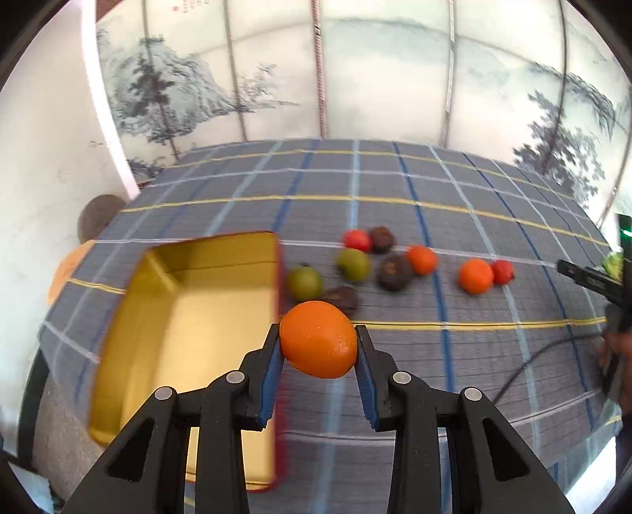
The camera is separated from the surface at 241,74 by 823 mm.
The camera sees the surface at 399,328 at a depth of 217 mm.
Measured from the camera, the closer of the surface at 369,66 and the surface at 226,83 is the surface at 369,66.
The camera depth at the surface at 290,293 is 236 mm.
The surface at 354,182 is at a depth of 412 mm.
Along the camera's viewing axis, the surface at 311,412 is 170 mm out.
